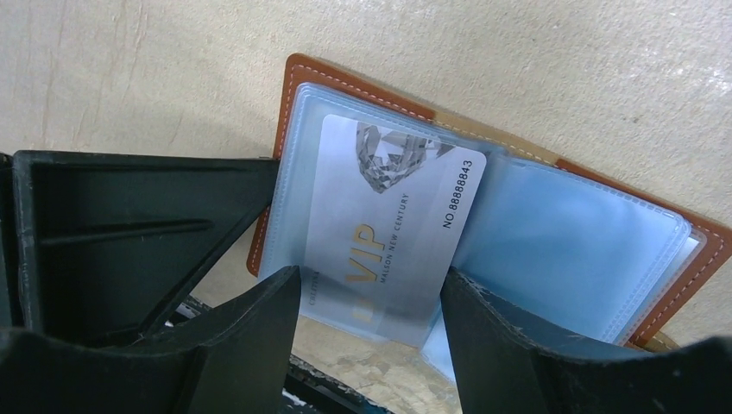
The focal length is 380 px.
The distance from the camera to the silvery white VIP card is 5 inches.
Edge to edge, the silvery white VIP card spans 2 inches.
